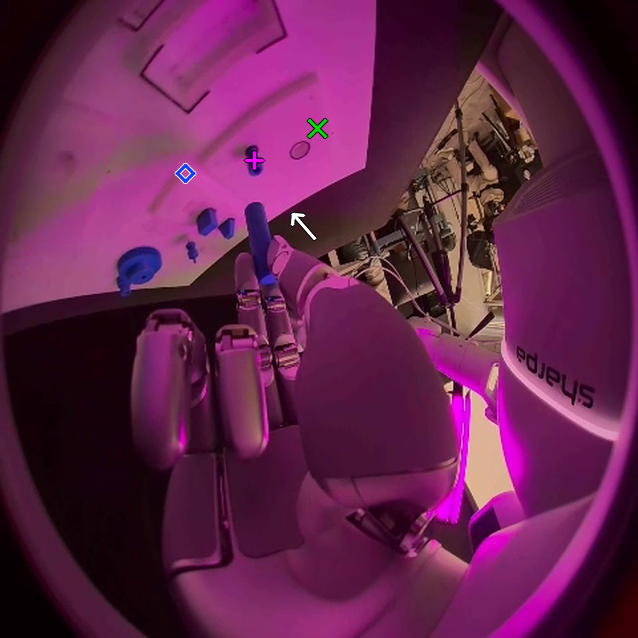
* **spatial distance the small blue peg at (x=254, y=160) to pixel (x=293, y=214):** 0.176 metres
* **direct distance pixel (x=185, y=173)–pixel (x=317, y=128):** 0.126 metres
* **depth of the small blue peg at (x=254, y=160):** 0.126 metres
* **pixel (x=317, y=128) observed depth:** 0.136 metres
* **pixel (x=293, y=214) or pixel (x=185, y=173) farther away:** pixel (x=293, y=214)
